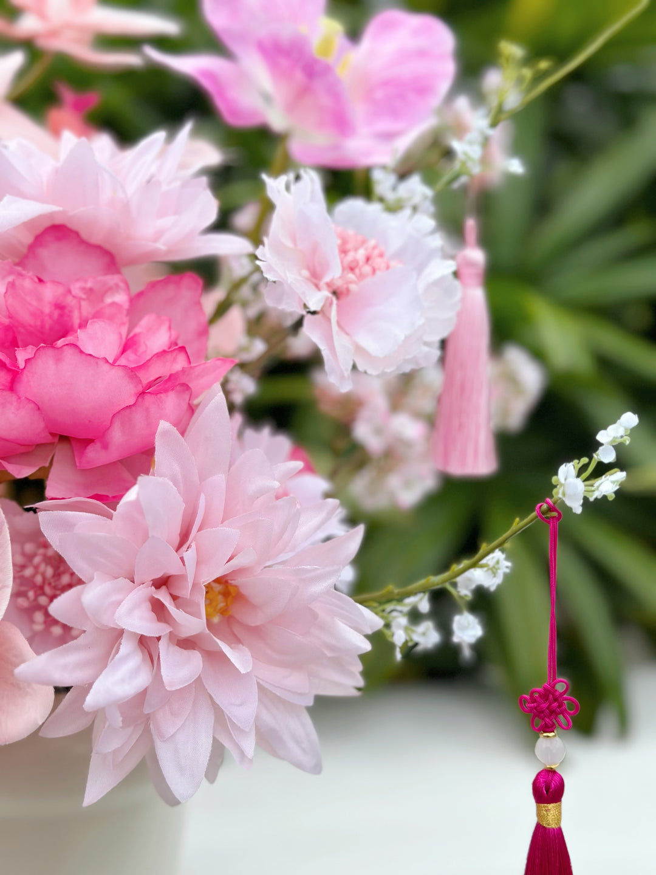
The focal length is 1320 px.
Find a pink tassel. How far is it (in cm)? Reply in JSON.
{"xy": [466, 376], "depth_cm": 41.2}
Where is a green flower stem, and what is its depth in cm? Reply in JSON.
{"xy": [449, 574], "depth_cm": 35.2}
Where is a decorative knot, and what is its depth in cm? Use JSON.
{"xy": [550, 706], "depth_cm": 36.2}
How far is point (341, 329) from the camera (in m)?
0.36
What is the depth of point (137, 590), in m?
0.32
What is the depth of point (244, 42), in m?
0.43
